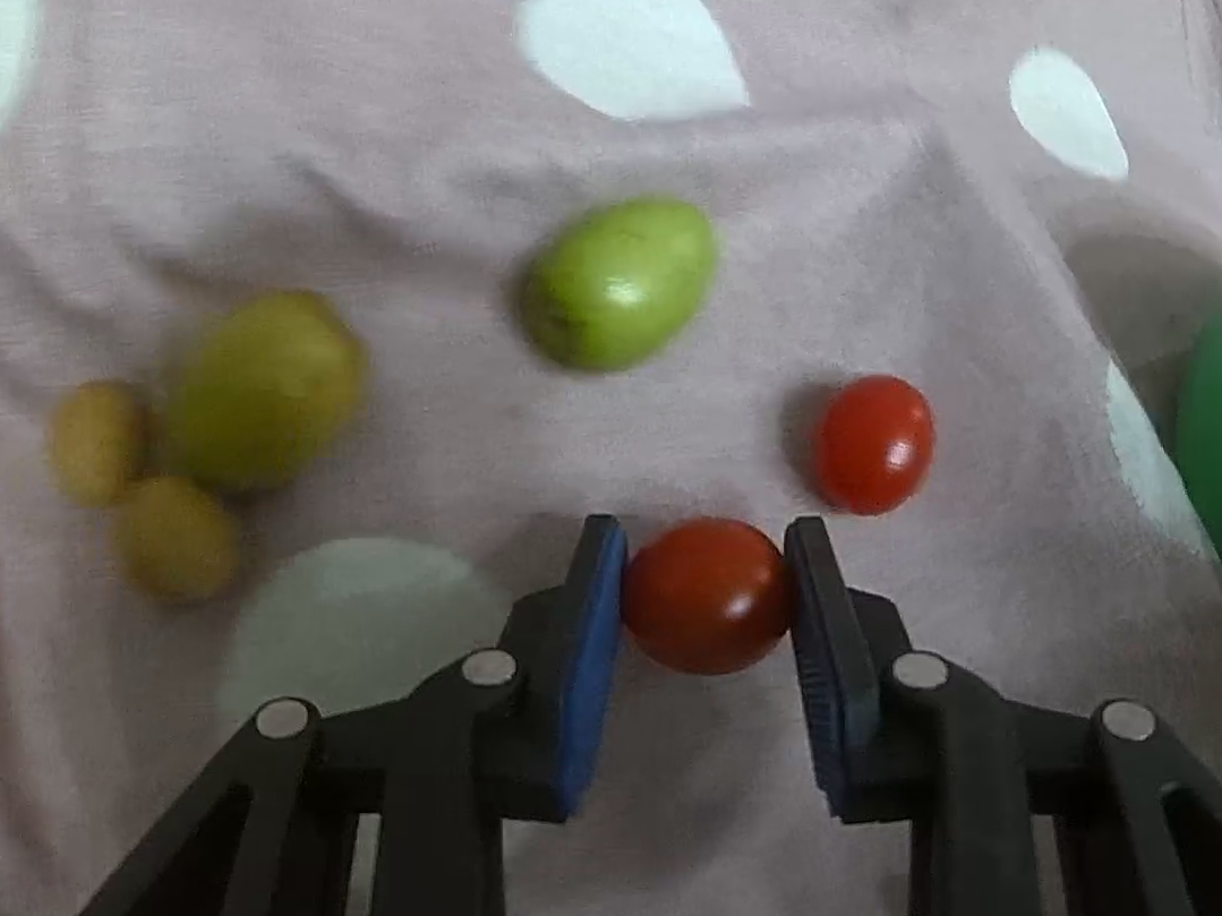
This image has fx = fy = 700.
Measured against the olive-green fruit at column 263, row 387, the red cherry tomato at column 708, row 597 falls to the right in the image.
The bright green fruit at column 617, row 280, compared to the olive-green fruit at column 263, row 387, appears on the right side in the image.
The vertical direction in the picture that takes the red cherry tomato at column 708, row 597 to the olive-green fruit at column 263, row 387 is up.
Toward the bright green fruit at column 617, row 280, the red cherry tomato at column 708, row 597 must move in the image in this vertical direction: up.
